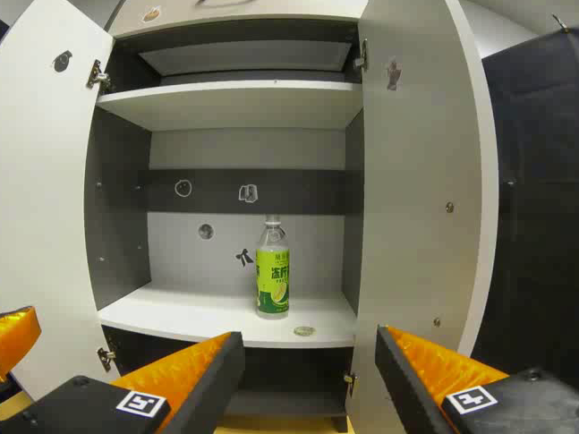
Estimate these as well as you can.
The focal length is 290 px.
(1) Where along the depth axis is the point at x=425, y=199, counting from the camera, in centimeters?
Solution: 22 centimeters
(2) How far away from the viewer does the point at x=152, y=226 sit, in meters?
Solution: 0.71 meters
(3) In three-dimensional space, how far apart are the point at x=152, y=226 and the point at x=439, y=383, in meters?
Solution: 0.75 meters
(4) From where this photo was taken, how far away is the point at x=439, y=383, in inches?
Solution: 3 inches
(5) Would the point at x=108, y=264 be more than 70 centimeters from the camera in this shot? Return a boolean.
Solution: False
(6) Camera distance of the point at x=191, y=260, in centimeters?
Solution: 71 centimeters
